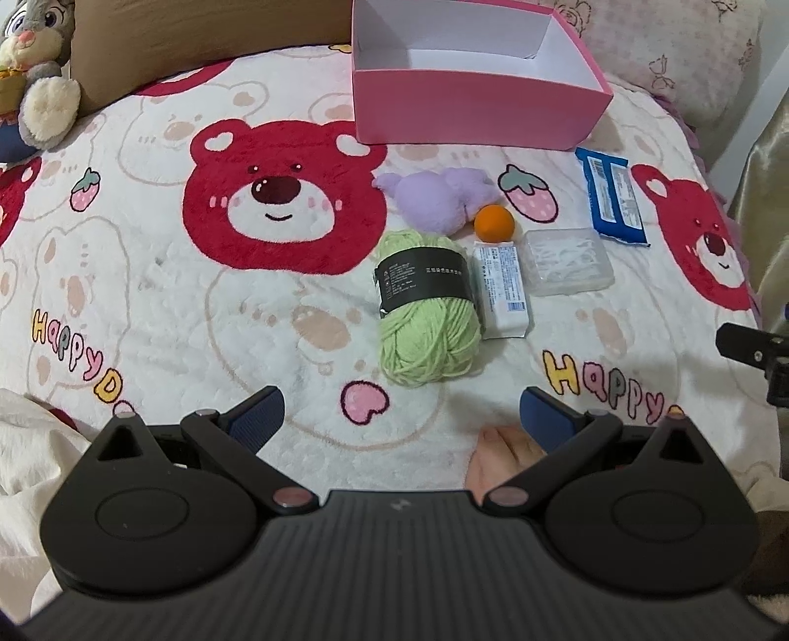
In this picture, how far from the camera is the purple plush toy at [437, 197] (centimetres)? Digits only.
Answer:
34.0
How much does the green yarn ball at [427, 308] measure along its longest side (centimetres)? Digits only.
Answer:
11.2
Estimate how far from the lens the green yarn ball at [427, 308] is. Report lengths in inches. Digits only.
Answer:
10.0
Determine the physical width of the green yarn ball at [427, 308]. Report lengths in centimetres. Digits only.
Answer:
7.2
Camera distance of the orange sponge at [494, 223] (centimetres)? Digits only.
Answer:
33.6
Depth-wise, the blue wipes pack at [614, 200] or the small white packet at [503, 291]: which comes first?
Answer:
small white packet
